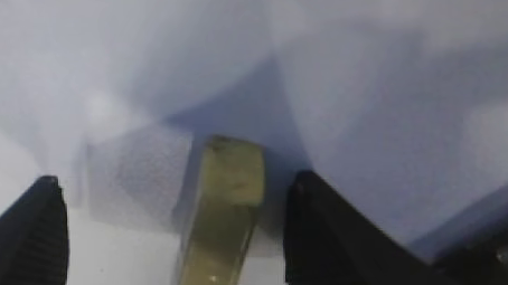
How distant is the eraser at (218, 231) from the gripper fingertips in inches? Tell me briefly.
The Euclidean distance from the gripper fingertips to the eraser at (218, 231) is 0.8 inches.
